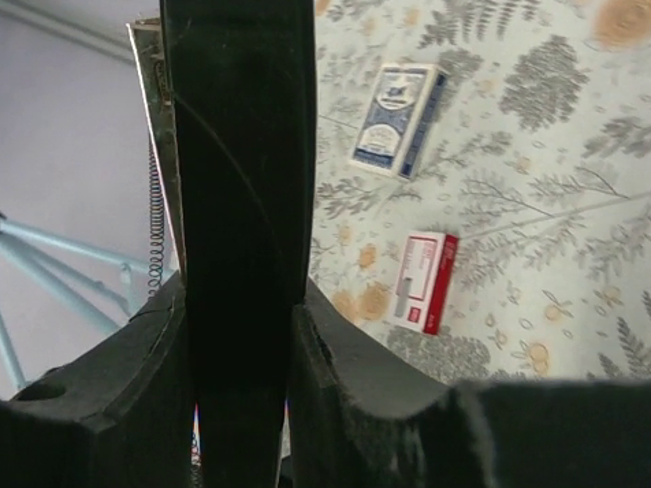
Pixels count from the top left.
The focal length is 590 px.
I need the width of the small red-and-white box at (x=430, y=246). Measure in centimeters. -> approx. 3.4 cm
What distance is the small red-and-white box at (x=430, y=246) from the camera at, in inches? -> approx. 15.8 in
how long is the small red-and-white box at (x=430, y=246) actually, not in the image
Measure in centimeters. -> approx. 6.6 cm
